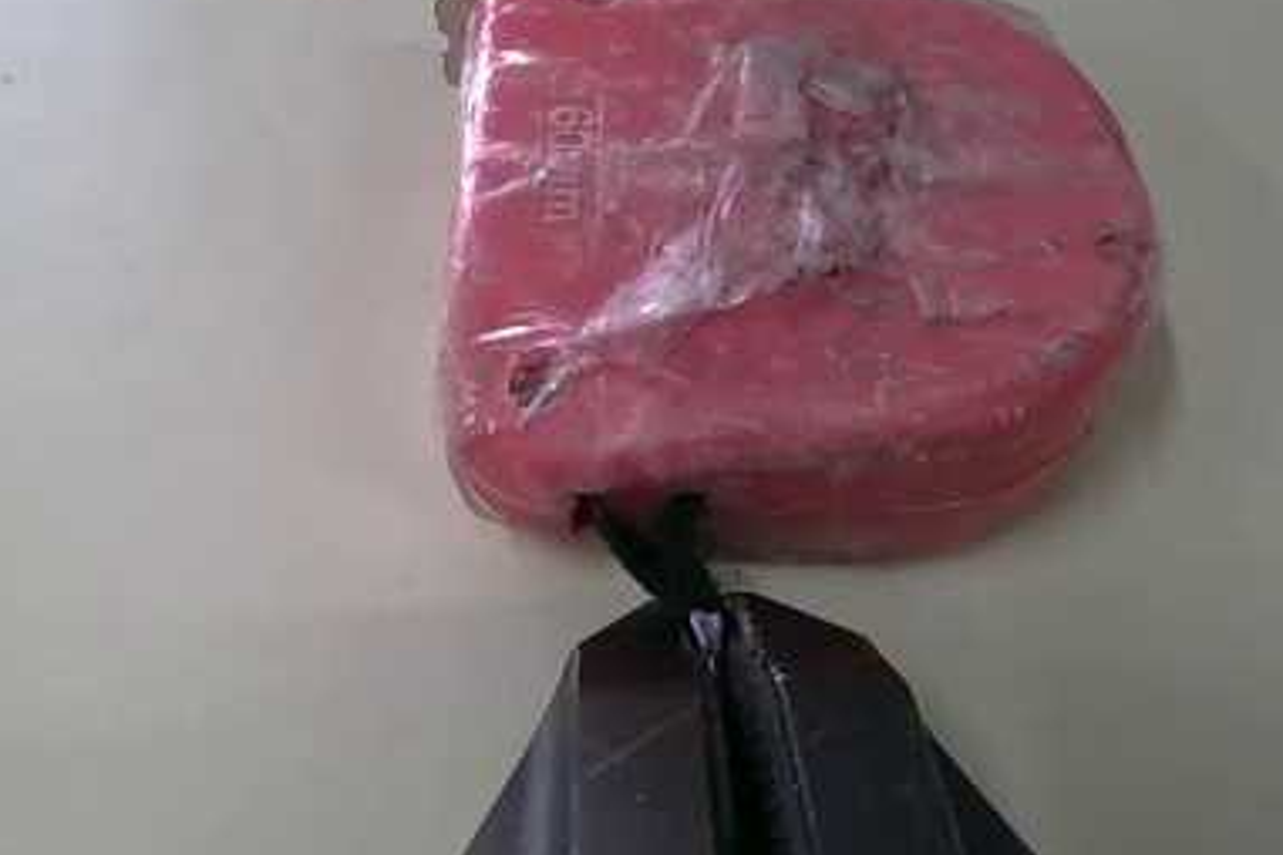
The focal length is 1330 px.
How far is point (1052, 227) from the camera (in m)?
0.10
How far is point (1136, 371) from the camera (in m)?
0.11
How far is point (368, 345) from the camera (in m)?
0.11
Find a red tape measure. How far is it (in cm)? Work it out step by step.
Position in the image: (803, 254)
Edges: (449, 265), (1156, 265)
Size in pixels = 1156 - 449 = 707 px
Actual size: about 5.5 cm
Depth = focal length * actual size / size in pixels = 1330 * 5.5 / 707 = 10.3 cm
